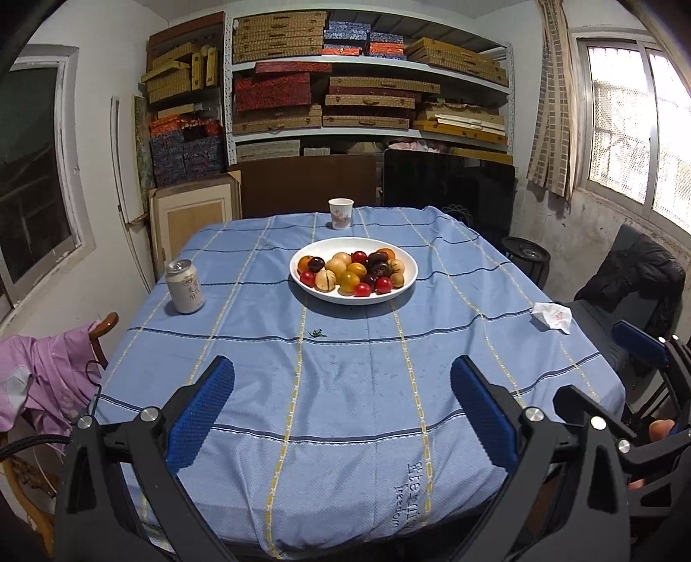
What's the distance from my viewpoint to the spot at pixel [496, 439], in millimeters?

The camera is separated from the spot at pixel [496, 439] by 66 mm.

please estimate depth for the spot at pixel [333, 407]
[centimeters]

The z-distance from the camera to the spot at pixel [333, 407] is 30.0 cm.

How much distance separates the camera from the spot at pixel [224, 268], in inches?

Measured from the camera, the spot at pixel [224, 268] is 23.5 in away.

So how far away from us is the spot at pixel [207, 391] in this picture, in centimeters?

The range from the camera to the spot at pixel [207, 391] is 8.6 cm.

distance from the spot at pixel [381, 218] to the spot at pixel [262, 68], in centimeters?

Straight-line distance, the spot at pixel [381, 218] to the spot at pixel [262, 68]: 106.9 cm.

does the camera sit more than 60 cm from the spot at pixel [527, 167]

Yes

